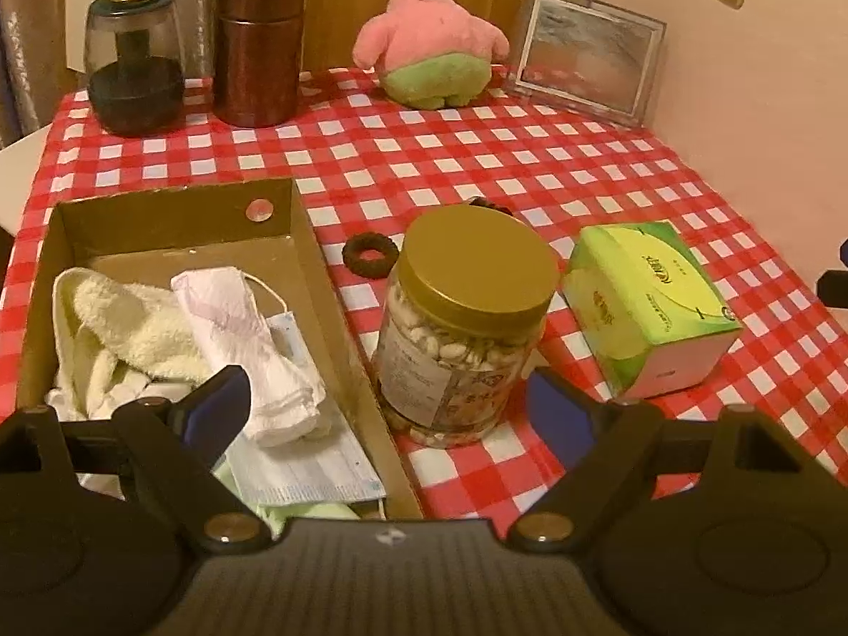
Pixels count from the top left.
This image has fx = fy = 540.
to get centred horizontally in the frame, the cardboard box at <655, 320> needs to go left.
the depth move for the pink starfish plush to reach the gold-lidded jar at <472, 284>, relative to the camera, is closer
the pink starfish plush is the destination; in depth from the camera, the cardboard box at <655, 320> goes farther
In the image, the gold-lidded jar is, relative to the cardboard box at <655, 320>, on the left.
